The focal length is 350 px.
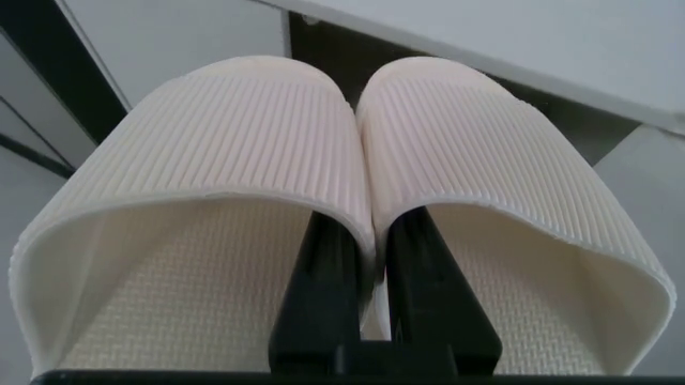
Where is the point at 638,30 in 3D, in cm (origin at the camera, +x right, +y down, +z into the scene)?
(27.8, -15.1, 32.5)

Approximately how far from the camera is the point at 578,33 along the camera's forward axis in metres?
0.323

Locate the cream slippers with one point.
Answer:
(214, 160)

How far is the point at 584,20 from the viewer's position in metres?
0.330

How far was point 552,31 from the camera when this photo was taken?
1.052 feet

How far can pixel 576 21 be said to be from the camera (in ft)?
1.081

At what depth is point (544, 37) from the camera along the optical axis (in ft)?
1.035

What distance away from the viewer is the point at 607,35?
32.3 cm

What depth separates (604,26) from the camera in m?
0.328

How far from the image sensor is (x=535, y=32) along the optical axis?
0.317m
